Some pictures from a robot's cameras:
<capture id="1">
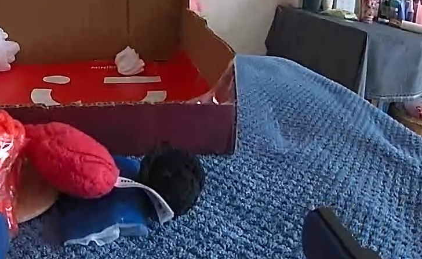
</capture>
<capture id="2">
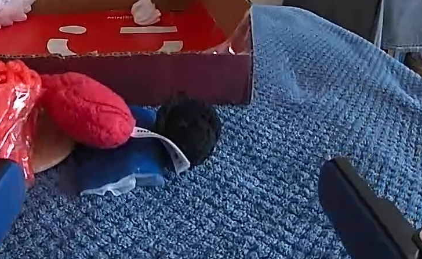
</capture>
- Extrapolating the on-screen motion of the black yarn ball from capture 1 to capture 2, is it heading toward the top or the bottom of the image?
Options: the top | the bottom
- the top
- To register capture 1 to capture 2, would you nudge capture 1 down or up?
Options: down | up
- up
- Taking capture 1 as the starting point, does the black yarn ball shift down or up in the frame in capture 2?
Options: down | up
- up
